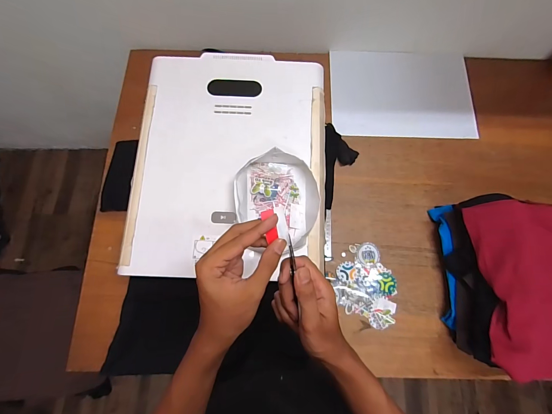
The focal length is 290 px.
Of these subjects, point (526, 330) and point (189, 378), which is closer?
point (189, 378)

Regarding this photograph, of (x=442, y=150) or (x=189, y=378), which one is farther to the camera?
(x=442, y=150)

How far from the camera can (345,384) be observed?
350 millimetres

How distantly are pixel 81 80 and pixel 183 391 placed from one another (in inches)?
74.79

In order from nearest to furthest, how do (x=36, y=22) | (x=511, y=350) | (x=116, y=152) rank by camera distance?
(x=511, y=350) < (x=116, y=152) < (x=36, y=22)

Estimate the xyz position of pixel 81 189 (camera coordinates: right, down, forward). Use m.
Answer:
(-1.093, -0.098, 1.632)

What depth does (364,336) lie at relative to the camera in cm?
69.1

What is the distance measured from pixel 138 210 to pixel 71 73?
5.015 ft

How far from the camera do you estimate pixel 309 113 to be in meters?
0.645

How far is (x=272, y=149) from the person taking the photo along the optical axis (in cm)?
57.0

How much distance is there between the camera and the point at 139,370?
26.97 inches

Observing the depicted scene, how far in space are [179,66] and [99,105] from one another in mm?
1378

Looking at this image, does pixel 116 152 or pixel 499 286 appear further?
pixel 116 152

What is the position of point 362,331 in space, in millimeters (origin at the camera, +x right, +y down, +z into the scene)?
(207, 297, 693)

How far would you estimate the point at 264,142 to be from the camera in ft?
2.078

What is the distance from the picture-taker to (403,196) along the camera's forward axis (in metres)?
0.785

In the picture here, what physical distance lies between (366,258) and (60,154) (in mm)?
1811

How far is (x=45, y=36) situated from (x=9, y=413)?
1.778 metres

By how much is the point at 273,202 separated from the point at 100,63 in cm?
165.9

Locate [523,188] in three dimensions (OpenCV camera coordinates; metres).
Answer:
(0.670, -0.049, 0.785)

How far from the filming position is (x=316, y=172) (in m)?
0.614

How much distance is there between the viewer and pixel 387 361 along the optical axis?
0.680m

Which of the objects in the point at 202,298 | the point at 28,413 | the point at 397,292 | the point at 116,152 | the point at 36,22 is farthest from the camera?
the point at 36,22
